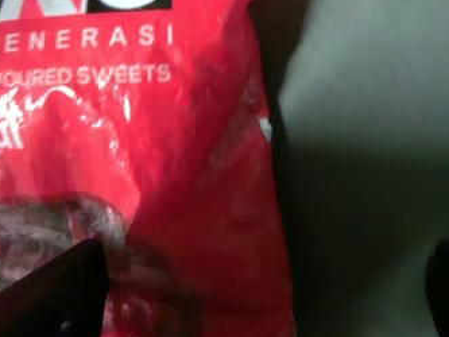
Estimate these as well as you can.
1. How much space is there between your fingertips and the red snack bag seen at x=49, y=101? Answer in a sentence.
Distance from the claw tips to the red snack bag seen at x=49, y=101 is estimated at 5.5 cm.
